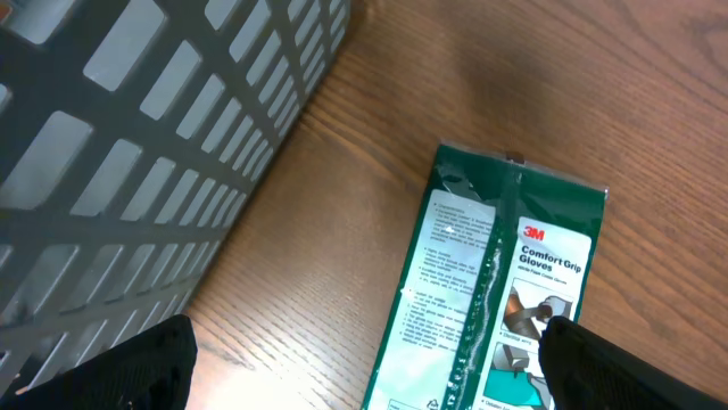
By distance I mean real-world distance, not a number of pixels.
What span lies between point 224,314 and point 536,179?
269 millimetres

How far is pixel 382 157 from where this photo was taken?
0.304 m

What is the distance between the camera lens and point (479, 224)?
11.13 inches

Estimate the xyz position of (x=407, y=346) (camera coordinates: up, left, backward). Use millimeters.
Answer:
(-104, -30, -273)

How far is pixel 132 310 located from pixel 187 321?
0.356ft

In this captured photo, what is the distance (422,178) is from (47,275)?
0.794 ft

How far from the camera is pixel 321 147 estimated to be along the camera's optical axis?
0.306 meters

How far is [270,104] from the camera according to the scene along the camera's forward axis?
20.0cm

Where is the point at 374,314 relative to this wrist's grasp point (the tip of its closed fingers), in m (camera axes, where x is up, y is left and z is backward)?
(-0.051, -0.007, -0.192)

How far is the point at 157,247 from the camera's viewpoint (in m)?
0.167

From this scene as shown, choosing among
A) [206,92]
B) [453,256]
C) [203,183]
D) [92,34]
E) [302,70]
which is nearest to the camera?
[92,34]

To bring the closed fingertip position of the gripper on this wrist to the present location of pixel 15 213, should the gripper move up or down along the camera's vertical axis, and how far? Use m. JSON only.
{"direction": "up", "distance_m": 0.032}

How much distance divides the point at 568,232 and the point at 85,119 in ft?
0.980

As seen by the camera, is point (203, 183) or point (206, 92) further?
point (203, 183)

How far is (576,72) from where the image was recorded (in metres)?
0.313

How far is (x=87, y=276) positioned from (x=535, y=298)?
267 mm

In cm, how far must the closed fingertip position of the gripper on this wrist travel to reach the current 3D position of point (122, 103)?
9.2

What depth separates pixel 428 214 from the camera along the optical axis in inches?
11.38

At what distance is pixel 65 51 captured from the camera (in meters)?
0.081

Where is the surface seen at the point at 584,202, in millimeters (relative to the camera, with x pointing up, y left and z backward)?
(3, -172, -291)

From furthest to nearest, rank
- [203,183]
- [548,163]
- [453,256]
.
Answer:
[548,163], [453,256], [203,183]

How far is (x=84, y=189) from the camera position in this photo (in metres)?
0.106

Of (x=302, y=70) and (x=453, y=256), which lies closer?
(x=302, y=70)

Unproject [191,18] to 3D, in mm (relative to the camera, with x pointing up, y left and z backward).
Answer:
(56, 53, -111)

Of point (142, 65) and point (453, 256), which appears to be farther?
point (453, 256)

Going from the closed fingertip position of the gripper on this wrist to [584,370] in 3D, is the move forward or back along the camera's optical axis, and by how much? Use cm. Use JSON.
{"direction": "back", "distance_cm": 1.8}

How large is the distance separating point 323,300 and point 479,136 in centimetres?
18.3
